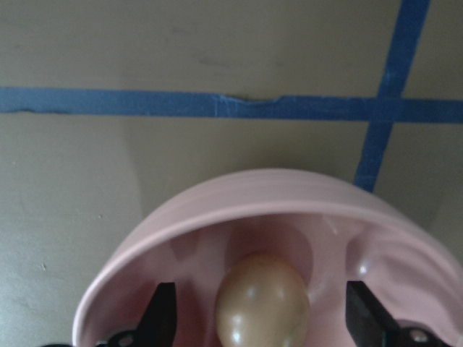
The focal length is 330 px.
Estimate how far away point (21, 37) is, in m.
0.11
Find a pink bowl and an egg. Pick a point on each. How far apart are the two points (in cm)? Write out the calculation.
Pink bowl: pixel (340, 235), depth ~ 14.7 cm
Egg: pixel (262, 306), depth ~ 13.9 cm
Difference in the image plane ~ 4.5 cm
Depth difference = 14.7 - 13.9 = 0.8 cm
Total distance = sqrt(difference in the image plane**2 + depth difference**2) = sqrt(4.5**2 + 0.8**2) = 4.6 cm
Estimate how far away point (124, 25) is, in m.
0.11
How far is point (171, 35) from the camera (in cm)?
11.3
